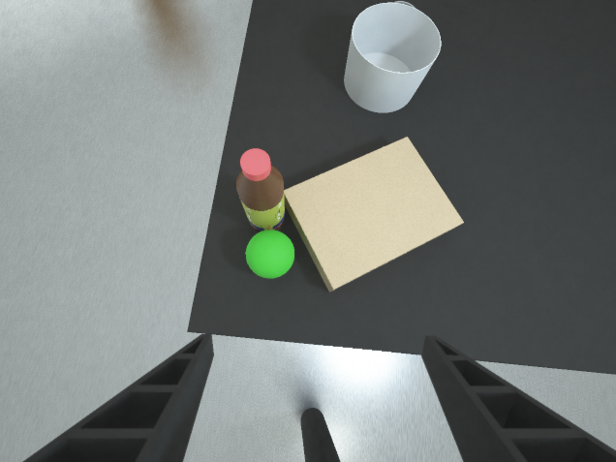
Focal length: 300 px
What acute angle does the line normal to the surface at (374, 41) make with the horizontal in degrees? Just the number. 3
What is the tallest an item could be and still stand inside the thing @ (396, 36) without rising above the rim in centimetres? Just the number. 9
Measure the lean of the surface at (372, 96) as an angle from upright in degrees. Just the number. 3
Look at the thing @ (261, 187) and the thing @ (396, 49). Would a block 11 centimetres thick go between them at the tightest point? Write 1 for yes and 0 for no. 1
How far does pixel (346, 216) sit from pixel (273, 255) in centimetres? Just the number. 12
